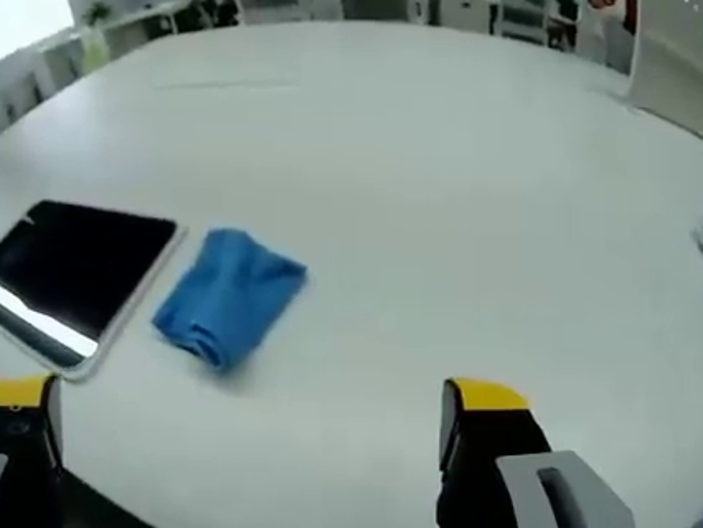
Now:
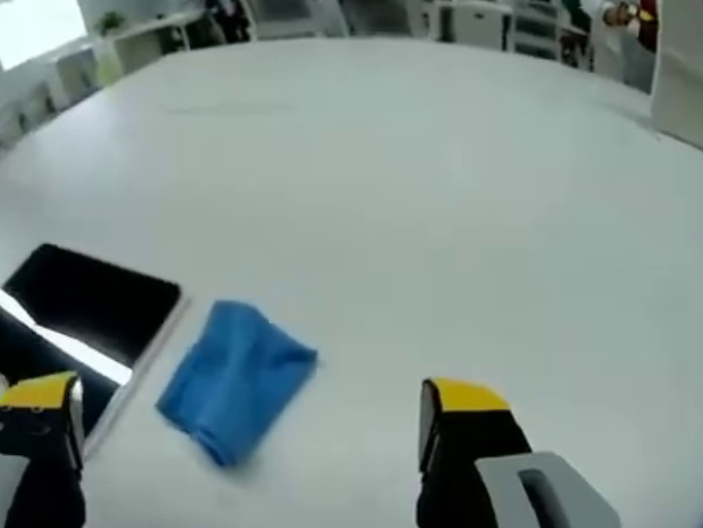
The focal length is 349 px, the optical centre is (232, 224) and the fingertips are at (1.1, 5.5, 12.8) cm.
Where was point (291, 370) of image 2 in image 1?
[282, 282]
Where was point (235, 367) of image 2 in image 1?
[227, 277]
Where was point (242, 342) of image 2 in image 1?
[233, 258]
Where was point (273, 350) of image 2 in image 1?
[263, 264]
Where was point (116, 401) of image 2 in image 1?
[113, 324]
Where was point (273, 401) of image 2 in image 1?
[265, 310]
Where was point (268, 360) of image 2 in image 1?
[259, 273]
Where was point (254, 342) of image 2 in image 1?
[246, 258]
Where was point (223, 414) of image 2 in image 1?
[218, 316]
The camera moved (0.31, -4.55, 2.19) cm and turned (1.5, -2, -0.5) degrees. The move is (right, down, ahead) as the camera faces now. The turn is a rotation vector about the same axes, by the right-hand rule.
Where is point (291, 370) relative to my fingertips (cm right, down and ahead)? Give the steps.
Match in image 1: (282, 282)
Lens distortion: too large to triangulate
Depth ≈ 20.5 cm
Right of the camera ≈ 3.7 cm
Down from the camera ≈ 9.2 cm
From the fingertips = (right, down, depth) - fingertips = (3.7, 9.2, 20.5) - (1.1, 5.5, 12.8) = (2.6, 3.7, 7.7) cm
Between the fingers? no
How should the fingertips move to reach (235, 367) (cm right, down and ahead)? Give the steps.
Match in image 1: (227, 277)
Lens distortion: too large to triangulate
Depth ≈ 19.5 cm
Right of the camera ≈ 0.2 cm
Down from the camera ≈ 8.4 cm
From the fingertips = (right, down, depth) - fingertips = (0.2, 8.4, 19.5) - (1.1, 5.5, 12.8) = (-0.9, 2.9, 6.7) cm
Between the fingers? no
